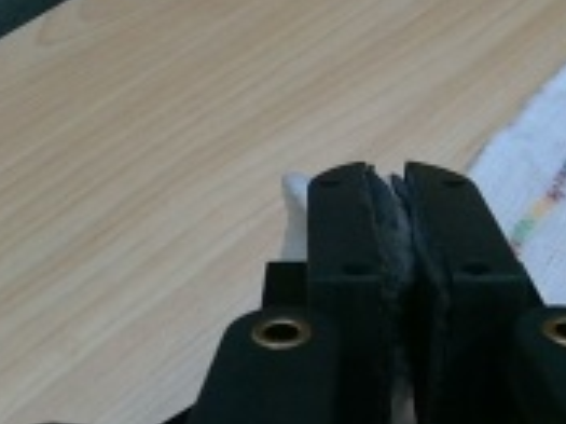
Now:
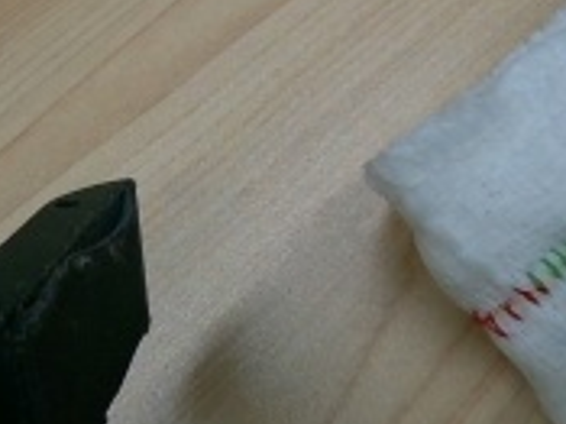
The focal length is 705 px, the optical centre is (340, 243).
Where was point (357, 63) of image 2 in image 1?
hidden
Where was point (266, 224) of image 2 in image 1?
hidden
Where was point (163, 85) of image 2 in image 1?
hidden
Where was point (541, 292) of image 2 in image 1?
out of view
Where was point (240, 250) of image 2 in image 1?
out of view
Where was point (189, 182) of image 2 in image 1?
hidden
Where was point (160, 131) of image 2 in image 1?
hidden
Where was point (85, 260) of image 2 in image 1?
on the gripper
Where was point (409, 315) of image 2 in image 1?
out of view
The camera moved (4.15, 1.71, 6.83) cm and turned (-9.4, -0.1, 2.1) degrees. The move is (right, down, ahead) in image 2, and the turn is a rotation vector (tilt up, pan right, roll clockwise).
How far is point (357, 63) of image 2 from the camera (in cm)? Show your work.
Same point in image 1: hidden, so can't triangulate
Depth by eye ≈ 13.6 cm
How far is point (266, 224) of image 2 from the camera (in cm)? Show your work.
Same point in image 1: hidden, so can't triangulate
Depth by eye ≈ 12.4 cm
